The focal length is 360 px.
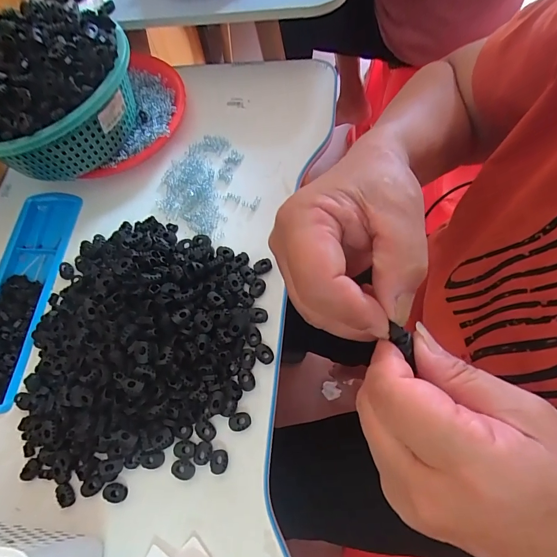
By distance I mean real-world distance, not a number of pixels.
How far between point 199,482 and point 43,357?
0.756ft

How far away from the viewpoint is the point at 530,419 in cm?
14.2

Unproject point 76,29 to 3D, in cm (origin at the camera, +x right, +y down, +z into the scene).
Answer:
(-25.0, -30.5, 44.0)

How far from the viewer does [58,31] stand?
0.422 meters

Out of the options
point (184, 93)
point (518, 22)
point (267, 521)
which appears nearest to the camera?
point (518, 22)

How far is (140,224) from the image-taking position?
0.469 meters

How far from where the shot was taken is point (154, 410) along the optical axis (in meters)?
0.336

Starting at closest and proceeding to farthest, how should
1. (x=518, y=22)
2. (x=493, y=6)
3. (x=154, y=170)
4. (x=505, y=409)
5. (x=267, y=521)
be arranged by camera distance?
(x=505, y=409) < (x=518, y=22) < (x=267, y=521) < (x=154, y=170) < (x=493, y=6)

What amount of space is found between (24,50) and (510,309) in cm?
57.5

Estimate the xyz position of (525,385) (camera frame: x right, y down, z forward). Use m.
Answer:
(0.168, 0.073, 0.249)

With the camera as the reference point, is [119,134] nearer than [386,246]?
No

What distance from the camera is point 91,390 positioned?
1.111ft

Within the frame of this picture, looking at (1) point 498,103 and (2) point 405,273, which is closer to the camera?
(2) point 405,273

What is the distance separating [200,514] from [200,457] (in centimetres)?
4.9

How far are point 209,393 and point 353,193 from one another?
262 mm

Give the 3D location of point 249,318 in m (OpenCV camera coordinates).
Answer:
(-0.032, 0.044, 0.385)

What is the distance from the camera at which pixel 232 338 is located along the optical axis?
0.371m

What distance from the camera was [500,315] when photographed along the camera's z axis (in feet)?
0.879

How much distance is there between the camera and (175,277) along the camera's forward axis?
388 millimetres

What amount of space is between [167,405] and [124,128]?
37.4cm

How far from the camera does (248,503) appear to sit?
12.69 inches

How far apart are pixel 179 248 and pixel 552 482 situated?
0.399 meters

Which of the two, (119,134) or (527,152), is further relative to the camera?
(119,134)
